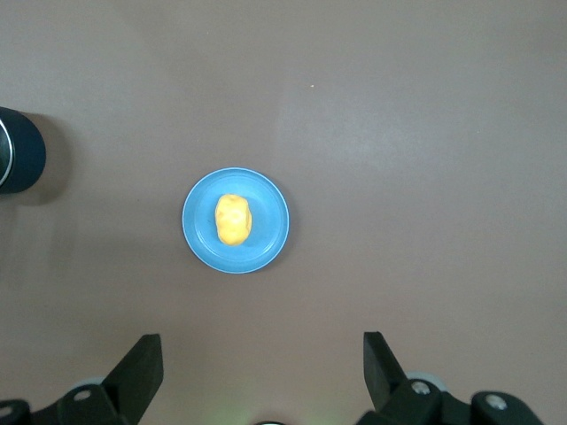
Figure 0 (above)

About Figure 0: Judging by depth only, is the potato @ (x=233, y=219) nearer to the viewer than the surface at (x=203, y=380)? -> yep
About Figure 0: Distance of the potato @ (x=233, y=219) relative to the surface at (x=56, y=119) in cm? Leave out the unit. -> 38.9
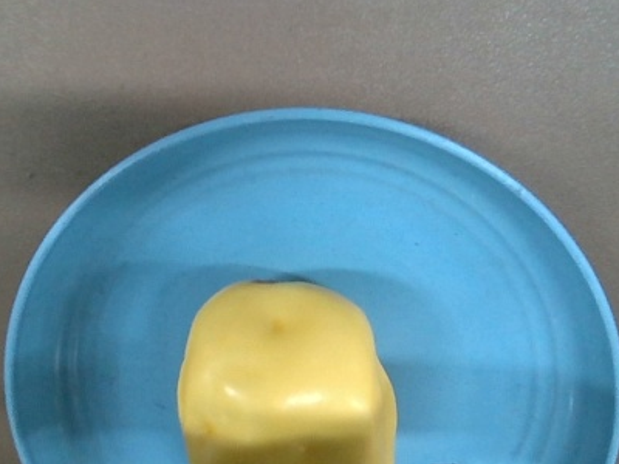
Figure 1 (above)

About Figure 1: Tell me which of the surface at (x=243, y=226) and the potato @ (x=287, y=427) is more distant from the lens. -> surface at (x=243, y=226)
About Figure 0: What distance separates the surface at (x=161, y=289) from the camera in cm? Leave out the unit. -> 68.2
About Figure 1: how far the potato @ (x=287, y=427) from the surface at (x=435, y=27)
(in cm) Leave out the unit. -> 12.5
